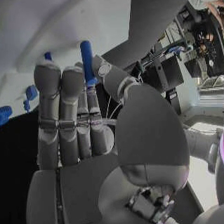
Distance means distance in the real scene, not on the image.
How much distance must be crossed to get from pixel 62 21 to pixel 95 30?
5.4cm

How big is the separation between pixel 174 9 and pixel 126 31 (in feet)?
0.426

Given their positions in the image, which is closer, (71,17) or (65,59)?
(71,17)

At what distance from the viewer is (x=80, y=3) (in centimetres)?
6.0

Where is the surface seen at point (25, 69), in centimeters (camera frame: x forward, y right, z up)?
(9.1, -12.0, 4.4)

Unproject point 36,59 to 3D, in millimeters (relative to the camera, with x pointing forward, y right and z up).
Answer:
(88, -98, 52)

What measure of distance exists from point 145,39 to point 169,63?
89.6cm

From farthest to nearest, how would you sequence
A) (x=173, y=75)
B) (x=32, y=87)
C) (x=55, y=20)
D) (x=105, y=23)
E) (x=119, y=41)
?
(x=173, y=75), (x=119, y=41), (x=32, y=87), (x=105, y=23), (x=55, y=20)

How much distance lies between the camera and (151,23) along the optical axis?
17.0cm

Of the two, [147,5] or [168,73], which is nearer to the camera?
[147,5]

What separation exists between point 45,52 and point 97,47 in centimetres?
9.8

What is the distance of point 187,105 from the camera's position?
2.530 m

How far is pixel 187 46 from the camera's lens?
2.243 feet

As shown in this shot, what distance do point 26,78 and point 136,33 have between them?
243mm

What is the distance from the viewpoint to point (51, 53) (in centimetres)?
9.9

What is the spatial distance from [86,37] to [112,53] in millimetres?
140

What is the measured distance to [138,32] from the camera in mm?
188

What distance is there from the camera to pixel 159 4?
0.361ft

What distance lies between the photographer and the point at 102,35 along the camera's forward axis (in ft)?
0.432

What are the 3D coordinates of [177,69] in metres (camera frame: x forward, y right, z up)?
(0.879, 0.750, 0.363)

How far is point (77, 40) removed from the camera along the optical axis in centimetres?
10.8

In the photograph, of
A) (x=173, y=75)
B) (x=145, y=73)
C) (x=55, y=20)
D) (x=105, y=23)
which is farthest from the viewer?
(x=145, y=73)

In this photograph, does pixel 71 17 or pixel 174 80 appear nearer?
pixel 71 17
